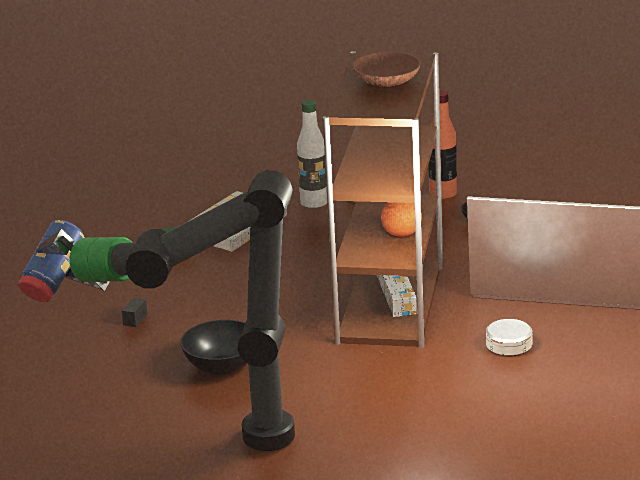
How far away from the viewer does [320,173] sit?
13.001 feet

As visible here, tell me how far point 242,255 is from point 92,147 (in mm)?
691

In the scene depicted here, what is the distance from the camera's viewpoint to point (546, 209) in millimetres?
3453

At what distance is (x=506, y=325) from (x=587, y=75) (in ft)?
4.333

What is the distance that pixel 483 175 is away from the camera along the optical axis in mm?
4096

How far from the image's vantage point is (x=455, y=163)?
156.84 inches

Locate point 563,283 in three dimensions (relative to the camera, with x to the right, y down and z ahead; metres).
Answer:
(0.462, 0.083, 3.535)

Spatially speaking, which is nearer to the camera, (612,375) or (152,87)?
(612,375)

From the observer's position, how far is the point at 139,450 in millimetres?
3179

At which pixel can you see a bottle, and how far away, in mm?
(311, 159), 3942 mm

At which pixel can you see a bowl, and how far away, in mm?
[214,346], 3456 mm

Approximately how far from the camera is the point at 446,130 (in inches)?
155.09

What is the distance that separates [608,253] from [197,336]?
780 millimetres

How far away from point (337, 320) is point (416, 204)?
0.945ft

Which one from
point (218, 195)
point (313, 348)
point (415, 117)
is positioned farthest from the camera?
point (218, 195)

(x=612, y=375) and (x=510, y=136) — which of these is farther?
(x=510, y=136)

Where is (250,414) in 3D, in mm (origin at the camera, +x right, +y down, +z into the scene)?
(-119, 300, 3199)

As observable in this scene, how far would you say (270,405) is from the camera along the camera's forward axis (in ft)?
10.291

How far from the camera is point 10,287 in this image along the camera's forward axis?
3.734 meters
